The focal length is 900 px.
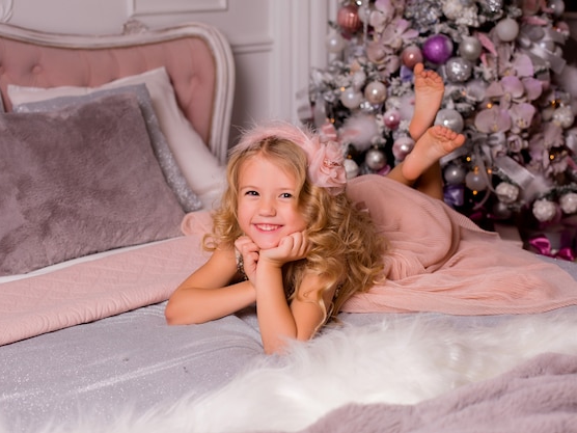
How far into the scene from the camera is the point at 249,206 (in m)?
1.85

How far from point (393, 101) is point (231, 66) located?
61 cm

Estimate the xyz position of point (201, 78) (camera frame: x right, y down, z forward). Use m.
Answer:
(-0.32, -0.51, 3.31)

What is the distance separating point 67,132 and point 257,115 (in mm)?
1513

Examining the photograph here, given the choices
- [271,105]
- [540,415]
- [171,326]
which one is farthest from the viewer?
[271,105]

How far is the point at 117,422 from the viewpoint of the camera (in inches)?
56.1

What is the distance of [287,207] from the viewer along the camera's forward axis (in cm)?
183

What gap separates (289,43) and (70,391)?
97.6 inches

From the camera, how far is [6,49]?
284 centimetres

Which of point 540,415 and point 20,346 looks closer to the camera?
point 540,415

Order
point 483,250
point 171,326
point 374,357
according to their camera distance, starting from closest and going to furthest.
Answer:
point 374,357, point 171,326, point 483,250

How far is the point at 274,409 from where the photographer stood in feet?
4.69

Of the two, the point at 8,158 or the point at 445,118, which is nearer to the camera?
the point at 8,158

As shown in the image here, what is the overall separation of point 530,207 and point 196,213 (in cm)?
169

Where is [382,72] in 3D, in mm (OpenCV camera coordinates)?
(348, -535, 3354)

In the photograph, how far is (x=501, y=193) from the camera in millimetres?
3278

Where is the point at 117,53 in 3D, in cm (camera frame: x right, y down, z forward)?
(-59, -56, 310)

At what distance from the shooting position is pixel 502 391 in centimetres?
140

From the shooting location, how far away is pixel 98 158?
2447mm

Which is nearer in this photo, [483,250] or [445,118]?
[483,250]

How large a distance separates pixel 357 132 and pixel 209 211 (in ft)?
3.06

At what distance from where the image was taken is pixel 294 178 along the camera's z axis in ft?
6.04

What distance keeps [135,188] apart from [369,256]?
75 cm
